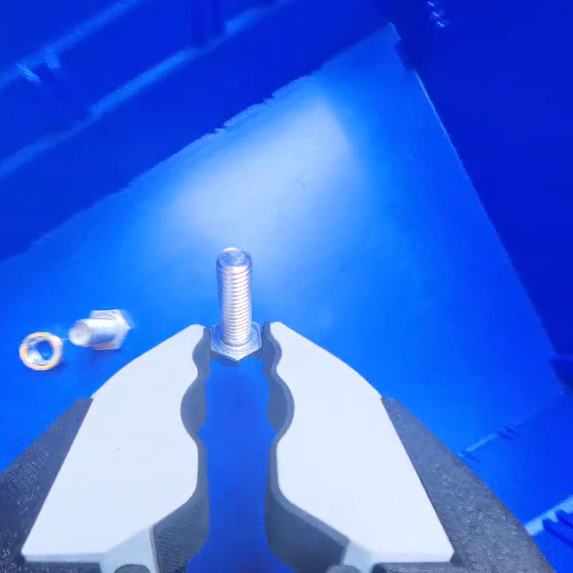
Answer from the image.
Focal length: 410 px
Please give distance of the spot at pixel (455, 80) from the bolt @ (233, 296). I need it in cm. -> Around 13.3 centimeters, point to point.
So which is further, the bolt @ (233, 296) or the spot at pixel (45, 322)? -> The spot at pixel (45, 322), by depth.
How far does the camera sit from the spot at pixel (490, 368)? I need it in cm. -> 20.0 centimeters from the camera.
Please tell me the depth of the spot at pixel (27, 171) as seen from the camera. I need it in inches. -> Roughly 5.0 inches from the viewpoint.
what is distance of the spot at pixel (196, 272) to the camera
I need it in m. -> Estimated at 0.177 meters.
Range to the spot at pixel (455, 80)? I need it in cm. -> About 18.4 centimeters from the camera.
